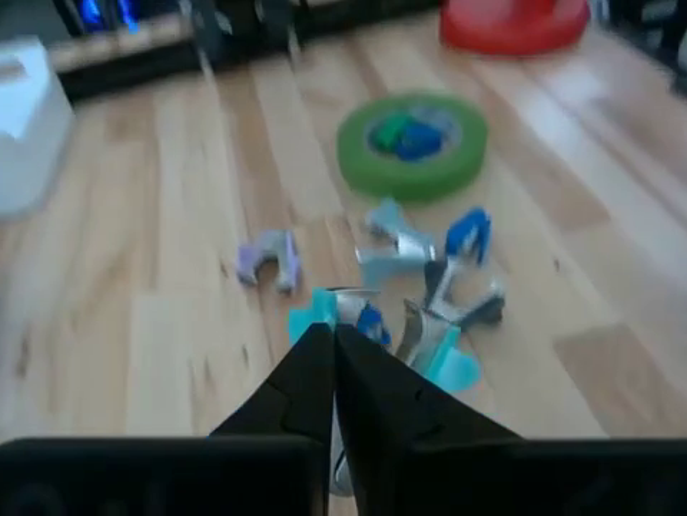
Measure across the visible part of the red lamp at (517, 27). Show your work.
Real size ≈ 14.1 cm
Opposite edges: (440, 27), (584, 27)
Size in pixels = 584 − 440 = 144 px
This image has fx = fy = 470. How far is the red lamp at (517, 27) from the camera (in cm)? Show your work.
Depth = focal length × real size ÷ size in pixels = 470 × 14.1 ÷ 144 = 46.0 cm
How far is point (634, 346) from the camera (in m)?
0.26
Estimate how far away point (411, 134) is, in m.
0.39
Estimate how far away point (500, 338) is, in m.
0.28
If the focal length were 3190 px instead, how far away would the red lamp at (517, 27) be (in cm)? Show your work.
Depth = focal length × real size ÷ size in pixels = 3190 × 14.1 ÷ 144 = 312.4 cm
